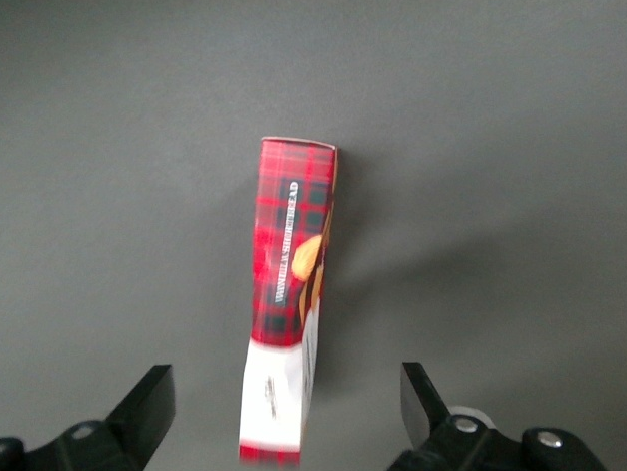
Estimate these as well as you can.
Can you estimate how far the spot at pixel (x=75, y=45) is from the spot at pixel (x=468, y=153), in metres? Answer in JSON.

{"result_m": 0.320}

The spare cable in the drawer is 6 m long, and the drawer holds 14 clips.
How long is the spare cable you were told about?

6 m

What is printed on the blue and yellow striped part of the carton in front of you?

That part is red and black plaid, not striped.

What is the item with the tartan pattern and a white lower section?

A cardboard food box, likely shortbread.

How far are the red cookie box at (x=289, y=327) and the spot at pixel (x=342, y=118) from each other, in metres? Answer in JSON.

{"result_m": 0.168}

How much more depth does the spot at pixel (x=33, y=352) have than the spot at pixel (x=468, y=153), in metres? Answer in JSON.

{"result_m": 0.058}

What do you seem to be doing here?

Reaching to pick up the box.

